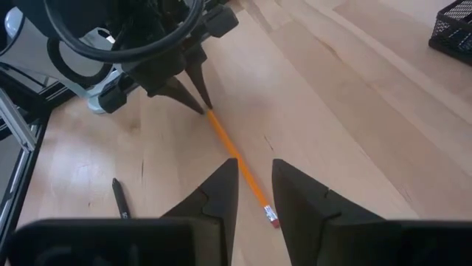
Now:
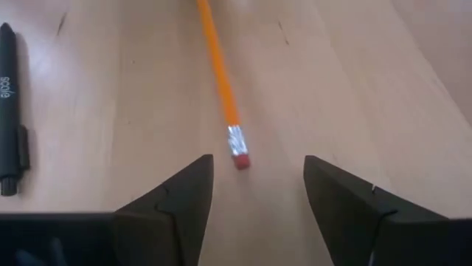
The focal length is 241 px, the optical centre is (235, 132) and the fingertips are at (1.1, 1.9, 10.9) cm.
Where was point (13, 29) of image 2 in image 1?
[118, 180]
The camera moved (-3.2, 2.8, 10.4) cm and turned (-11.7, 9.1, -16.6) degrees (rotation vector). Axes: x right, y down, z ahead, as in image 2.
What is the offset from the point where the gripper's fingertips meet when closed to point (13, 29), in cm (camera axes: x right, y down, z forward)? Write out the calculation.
Match in image 1: (118, 180)
Lens distortion: small
Without the rotation = (118, 180) rotated by (11.7, -9.1, 16.6) degrees = (65, 89)
Disparity in y = 89 − 29 = 60 px
Pixels from centre = 89 − 132 = -43 px
Depth = (focal length × move down − pixels from centre × move ahead) / disparity = (241 × 2.8 − (-43) × 10.4) / 60 = (674.8 − (-447.2)) / 60 = 1122 / 60 = 18.7 cm
Right of the camera = (x − centre x) × depth / focal length = (13 − 235) × 18.7 / 241 = -17.2 cm
Down from the camera = (y − centre y) × depth / focal length = (29 − 132) × 18.7 / 241 = -8.0 cm
Offset = (right, down, depth) − fingertips = (-17.2, -8.0, 18.7) − (1.1, 1.9, 10.9) = (-18.3, -9.9, 7.8) cm
Between the fingers? no
